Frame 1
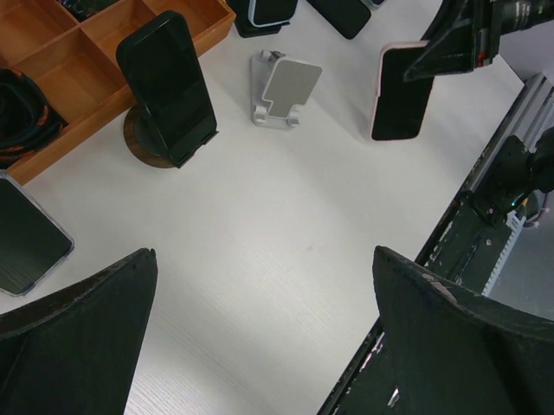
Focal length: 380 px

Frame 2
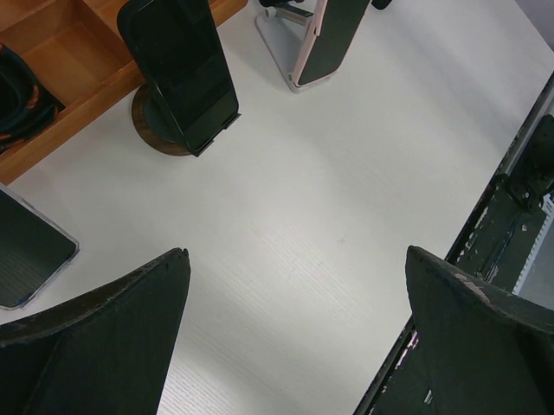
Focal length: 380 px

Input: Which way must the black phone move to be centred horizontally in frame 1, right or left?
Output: right
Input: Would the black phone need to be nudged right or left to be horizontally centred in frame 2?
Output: right
